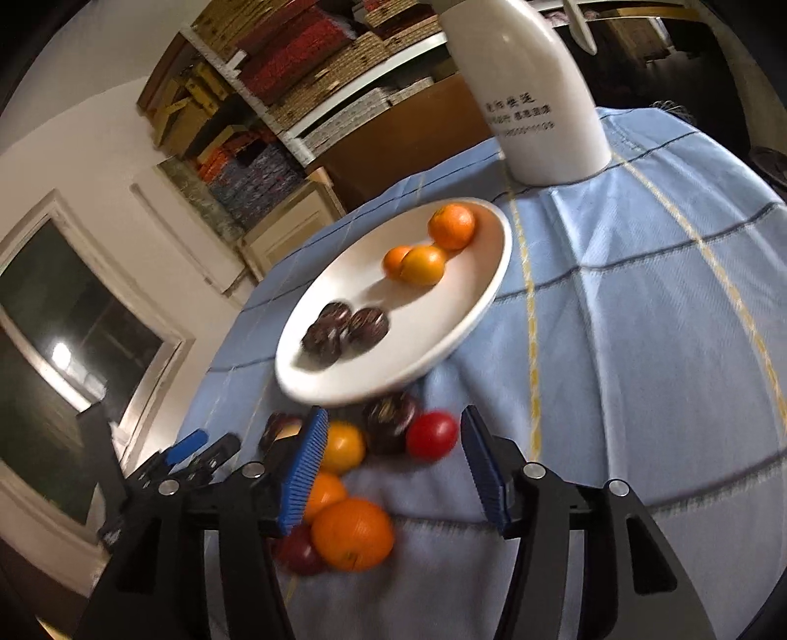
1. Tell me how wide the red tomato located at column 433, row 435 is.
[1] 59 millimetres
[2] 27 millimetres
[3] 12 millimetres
2
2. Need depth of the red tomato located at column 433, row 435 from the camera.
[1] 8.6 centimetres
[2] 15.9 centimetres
2
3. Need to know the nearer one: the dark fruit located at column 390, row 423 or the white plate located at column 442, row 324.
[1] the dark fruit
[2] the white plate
1
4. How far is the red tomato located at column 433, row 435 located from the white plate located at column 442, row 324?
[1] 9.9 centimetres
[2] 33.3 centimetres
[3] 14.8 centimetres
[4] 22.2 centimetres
1
